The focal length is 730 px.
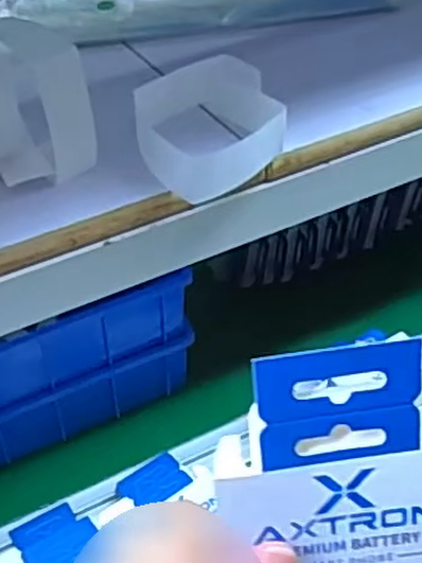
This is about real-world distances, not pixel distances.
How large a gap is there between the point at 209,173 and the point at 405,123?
0.477ft

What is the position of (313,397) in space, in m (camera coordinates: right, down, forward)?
(0.029, 0.034, 0.208)

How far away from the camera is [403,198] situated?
747mm

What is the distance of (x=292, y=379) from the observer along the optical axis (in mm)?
206

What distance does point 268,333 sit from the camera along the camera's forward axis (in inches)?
36.74

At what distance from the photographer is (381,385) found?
0.688ft

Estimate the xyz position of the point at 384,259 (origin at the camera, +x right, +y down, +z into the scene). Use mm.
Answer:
(202, -21, 881)

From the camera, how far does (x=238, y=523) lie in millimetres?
214

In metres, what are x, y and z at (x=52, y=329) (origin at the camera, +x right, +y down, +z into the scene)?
(-0.112, 0.035, 0.509)

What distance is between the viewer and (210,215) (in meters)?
0.506

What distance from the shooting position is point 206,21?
604mm

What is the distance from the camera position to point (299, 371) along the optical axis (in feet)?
0.677

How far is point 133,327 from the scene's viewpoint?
549 millimetres
